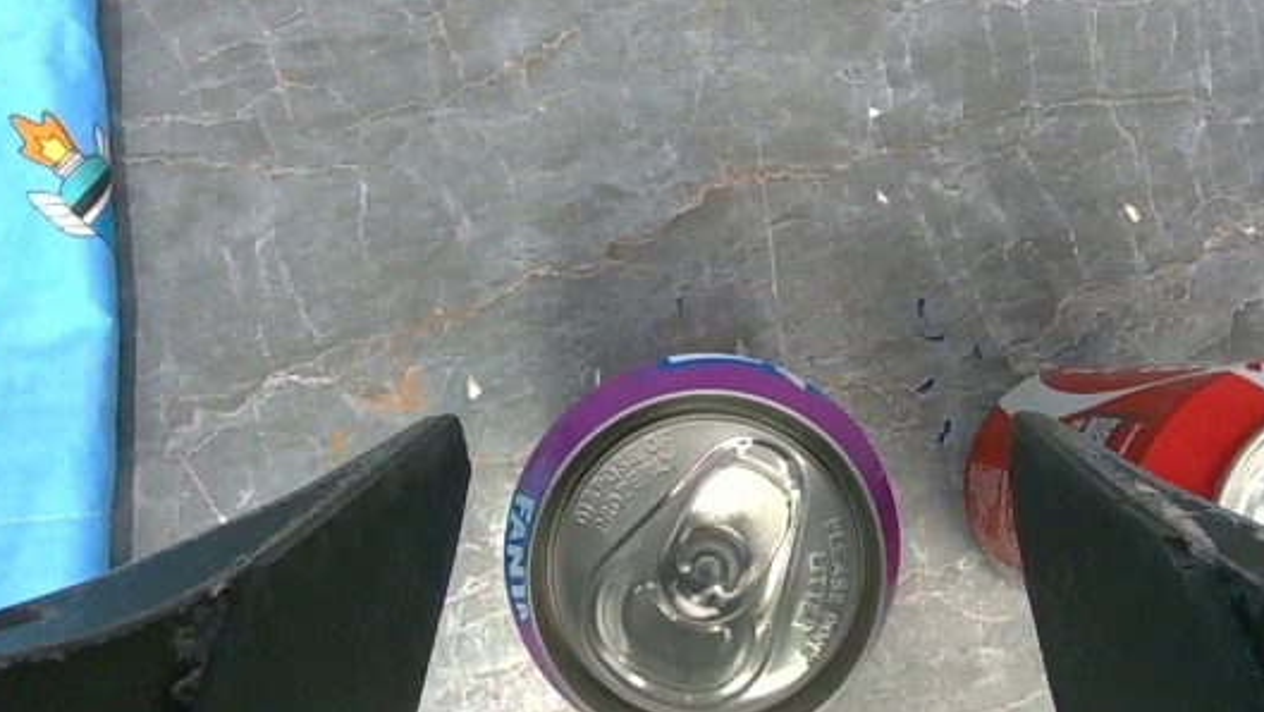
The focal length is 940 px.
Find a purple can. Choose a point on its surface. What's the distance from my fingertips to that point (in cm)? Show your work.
Where the fingertips would meet: pixel (732, 436), depth ≈ 14.9 cm
Purple can: pixel (703, 522), depth ≈ 13.9 cm
Ahead = object depth − fingertip depth = 13.9 − 14.9 = -1.0 cm
Right of the fingertips ≈ -0.4 cm
Down from the fingertips ≈ 1.1 cm
Total distance = √(ahead² + right² + down²) = √((-1.0)² + (-0.4)² + 1.1²) = 1.5 cm
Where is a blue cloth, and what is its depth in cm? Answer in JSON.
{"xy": [41, 175], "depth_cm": 23.0}
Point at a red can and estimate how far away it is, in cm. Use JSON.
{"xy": [1176, 424], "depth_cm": 16.0}
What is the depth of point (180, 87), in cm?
24.8
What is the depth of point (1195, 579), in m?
0.086
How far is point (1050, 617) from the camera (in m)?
0.128
